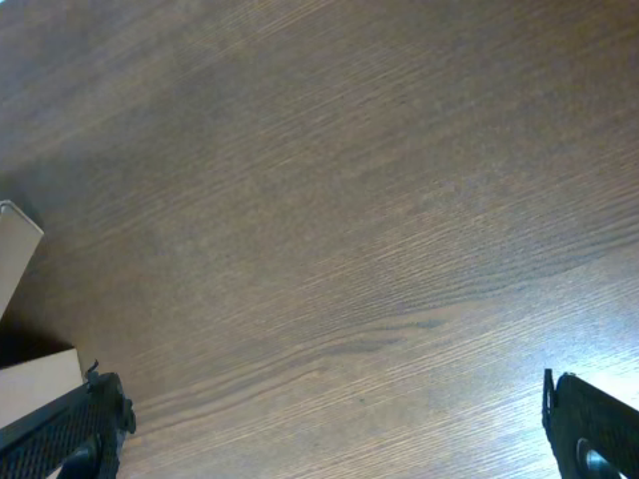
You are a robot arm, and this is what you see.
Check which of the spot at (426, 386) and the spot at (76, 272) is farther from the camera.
the spot at (76, 272)
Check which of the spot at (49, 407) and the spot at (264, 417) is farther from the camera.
the spot at (264, 417)
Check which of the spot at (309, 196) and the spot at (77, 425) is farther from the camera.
the spot at (309, 196)
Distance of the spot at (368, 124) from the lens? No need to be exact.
approx. 35 cm
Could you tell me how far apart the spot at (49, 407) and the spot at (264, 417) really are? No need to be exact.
approx. 31 cm
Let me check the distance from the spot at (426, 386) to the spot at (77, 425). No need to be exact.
approx. 30 cm
